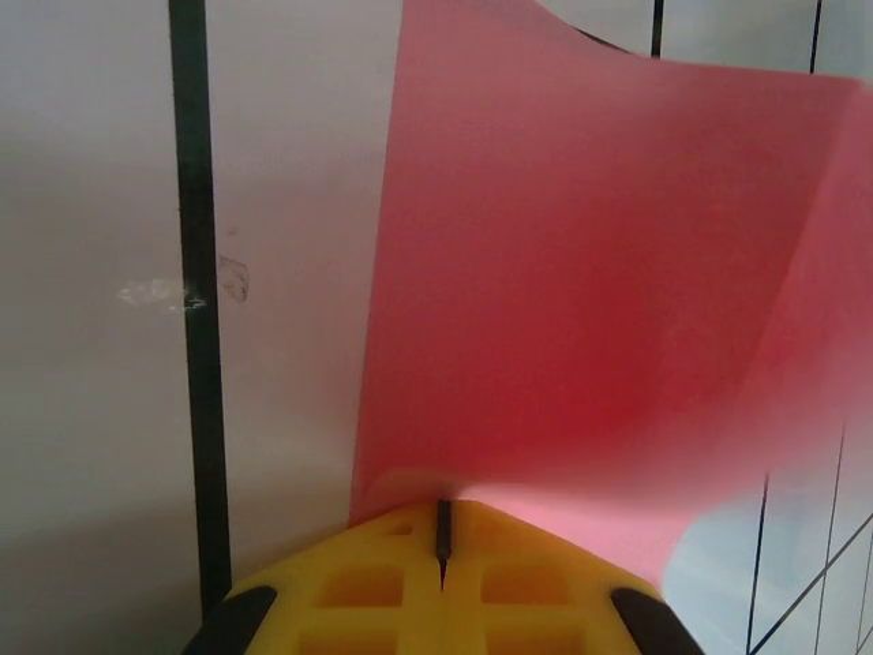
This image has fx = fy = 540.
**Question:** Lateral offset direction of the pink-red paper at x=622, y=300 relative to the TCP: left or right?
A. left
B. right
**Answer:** B

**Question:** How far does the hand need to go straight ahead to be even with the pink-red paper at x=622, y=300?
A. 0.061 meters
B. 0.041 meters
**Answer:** B

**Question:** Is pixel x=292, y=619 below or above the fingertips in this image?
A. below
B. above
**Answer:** A

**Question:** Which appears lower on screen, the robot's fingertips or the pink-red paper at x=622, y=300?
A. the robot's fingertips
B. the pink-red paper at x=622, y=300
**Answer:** A

